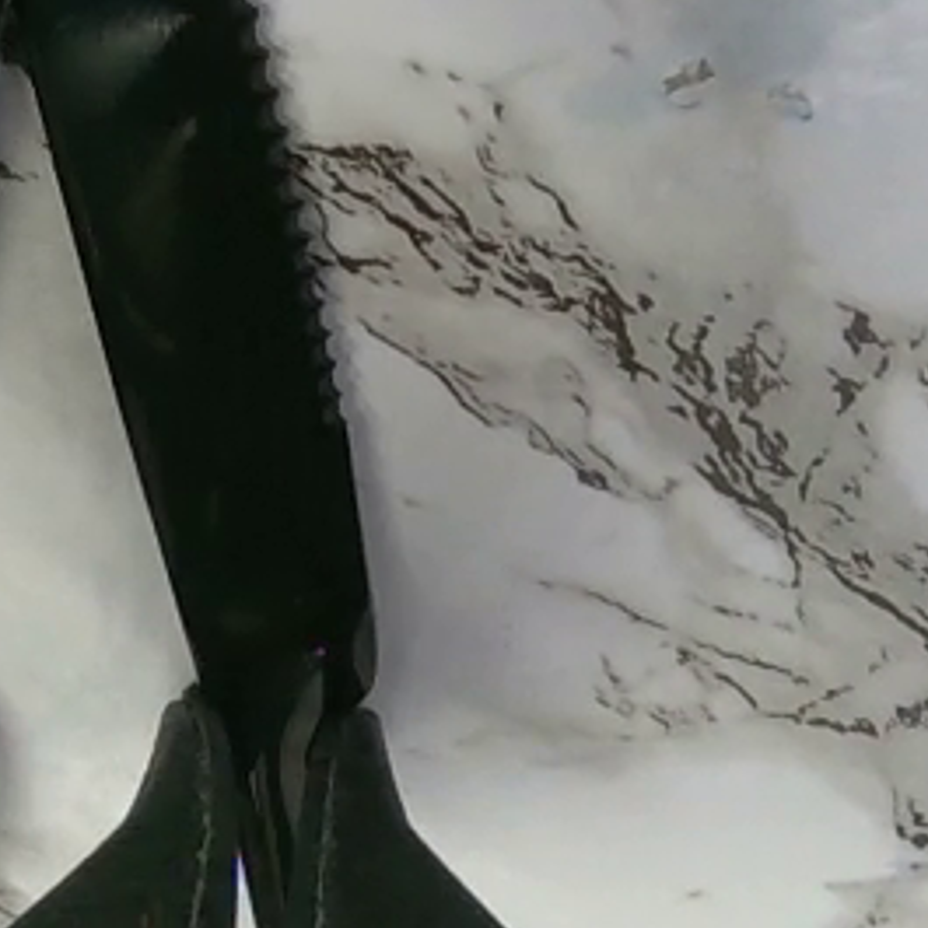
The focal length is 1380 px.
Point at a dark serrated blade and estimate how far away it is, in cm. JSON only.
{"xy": [138, 22], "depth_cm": 10.1}
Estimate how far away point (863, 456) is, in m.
0.124
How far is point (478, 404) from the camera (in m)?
0.123
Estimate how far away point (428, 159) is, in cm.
10.8
